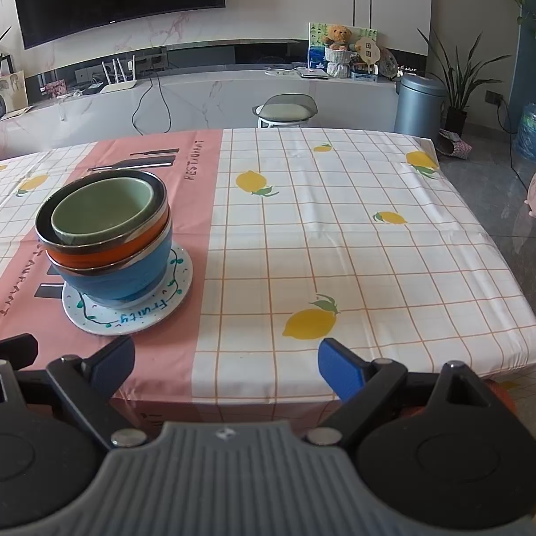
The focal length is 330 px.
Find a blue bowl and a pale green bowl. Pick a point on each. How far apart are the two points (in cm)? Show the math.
Blue bowl: at (118, 284), depth ≈ 27.3 cm
Pale green bowl: at (103, 210), depth ≈ 29.3 cm
Offset across the image ≈ 7.1 cm
Depth offset = 29.3 − 27.3 = 2.0 cm
Distance = √(offset across the image² + depth offset²) = √(7.1² + 2.0²) = 7.4 cm
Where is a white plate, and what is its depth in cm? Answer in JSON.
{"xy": [95, 318], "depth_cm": 29.2}
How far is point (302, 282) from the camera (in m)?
0.32
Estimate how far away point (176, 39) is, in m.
1.49
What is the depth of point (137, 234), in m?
0.26
